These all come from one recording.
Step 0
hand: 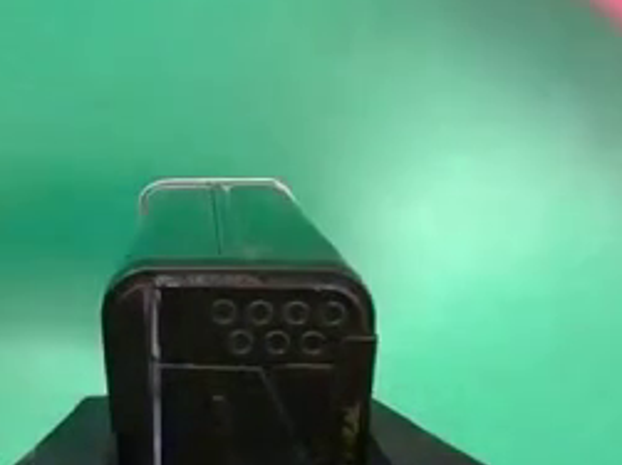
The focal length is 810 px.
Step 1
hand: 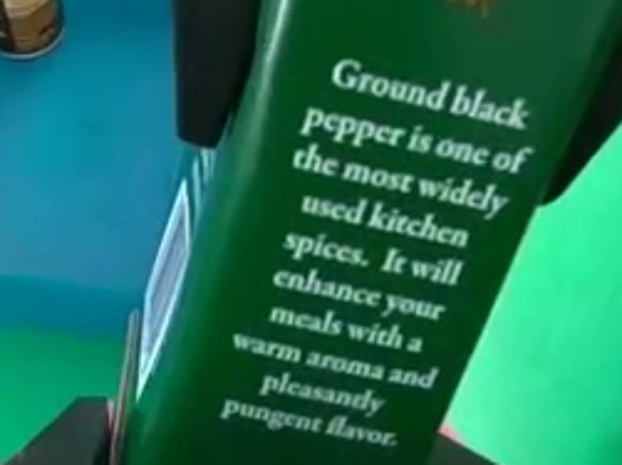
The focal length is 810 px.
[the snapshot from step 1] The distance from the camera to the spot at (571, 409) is 391 mm.
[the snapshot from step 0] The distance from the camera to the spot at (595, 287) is 247 mm.
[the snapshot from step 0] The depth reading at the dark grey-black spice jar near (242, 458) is 90 mm.
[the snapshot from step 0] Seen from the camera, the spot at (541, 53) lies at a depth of 233 mm.
